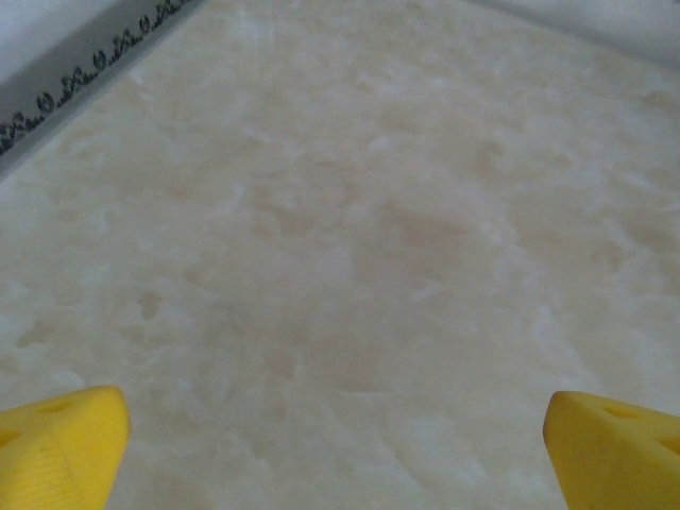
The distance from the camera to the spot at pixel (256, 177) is 24.4 cm.
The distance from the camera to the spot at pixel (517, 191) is 26.4 cm.
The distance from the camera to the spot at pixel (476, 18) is 36.7 cm.
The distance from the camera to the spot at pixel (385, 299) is 21.4 cm.
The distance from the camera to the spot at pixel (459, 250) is 23.6 cm.
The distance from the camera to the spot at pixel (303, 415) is 18.0 cm.
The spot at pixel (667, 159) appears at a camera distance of 29.8 cm.
